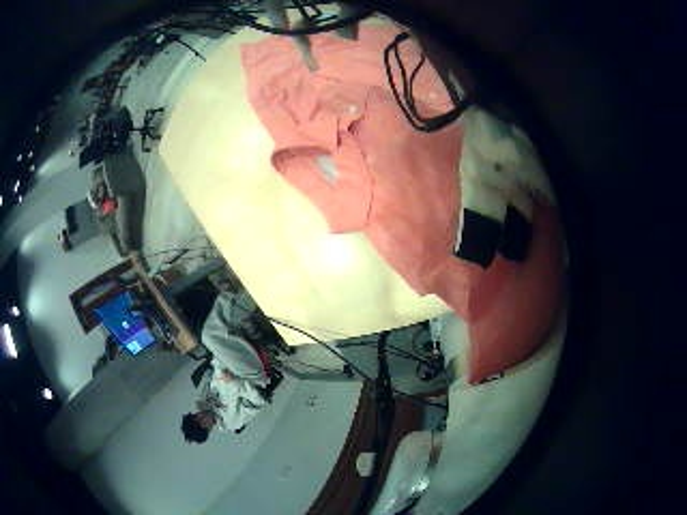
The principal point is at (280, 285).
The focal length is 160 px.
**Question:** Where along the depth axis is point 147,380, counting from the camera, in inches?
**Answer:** Around 57.9 in

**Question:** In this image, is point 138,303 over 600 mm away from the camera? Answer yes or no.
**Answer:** Yes

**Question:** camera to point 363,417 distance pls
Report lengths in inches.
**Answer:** Around 39.9 in

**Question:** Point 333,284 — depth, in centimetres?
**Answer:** Around 29.4 cm

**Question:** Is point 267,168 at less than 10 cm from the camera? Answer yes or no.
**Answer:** No

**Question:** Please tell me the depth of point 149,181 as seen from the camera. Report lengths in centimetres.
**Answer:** Around 168.6 cm

